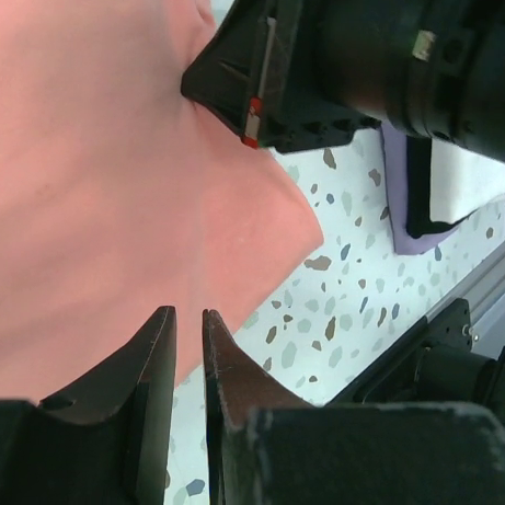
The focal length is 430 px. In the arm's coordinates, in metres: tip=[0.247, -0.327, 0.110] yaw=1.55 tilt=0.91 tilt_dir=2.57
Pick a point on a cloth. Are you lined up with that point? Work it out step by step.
Cloth: at (45, 193)
Going straight down, the gripper lands at: (101, 278)
Error right in the image ≈ -0.027 m
Error up in the image ≈ 0.043 m
Image right, in the arm's axes = (cos(yaw), sin(yaw)) = (cos(1.55), sin(1.55)) = (0.021, 1.000)
Image up, in the arm's axes = (-sin(yaw), cos(yaw)) = (-1.000, 0.021)
Move = error right × image right + error up × image up = -0.027 × (0.021, 1.000) + 0.043 × (-1.000, 0.021) = (-0.044, -0.026) m
New position = tip + move = (0.247, -0.327) + (-0.044, -0.026) = (0.203, -0.353) m
Distance to move = √((-0.044)² + (-0.026)²) = 0.051 m
Lined up (within 0.02 m)? 0.051 ≥ 0.02, so no
